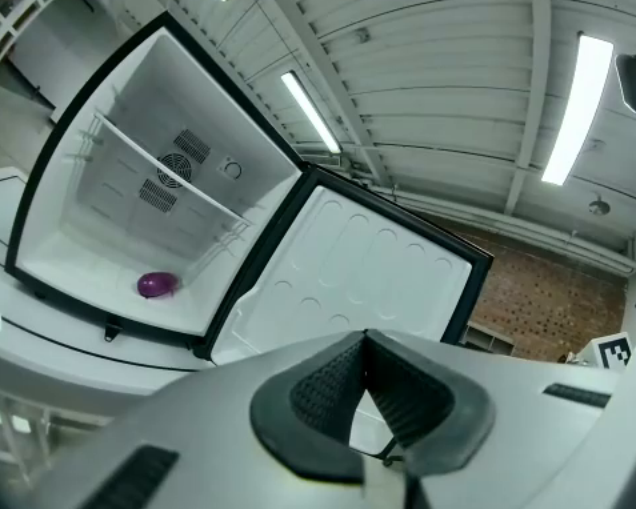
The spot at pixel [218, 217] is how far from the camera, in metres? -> 0.556m
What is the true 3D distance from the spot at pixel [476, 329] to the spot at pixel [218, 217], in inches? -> 108.0in
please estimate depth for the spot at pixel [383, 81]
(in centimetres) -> 151.2cm
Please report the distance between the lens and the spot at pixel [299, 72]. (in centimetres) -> 195.1cm
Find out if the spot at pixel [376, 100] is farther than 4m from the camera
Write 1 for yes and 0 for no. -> 0
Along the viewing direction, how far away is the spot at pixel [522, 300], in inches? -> 65.5in
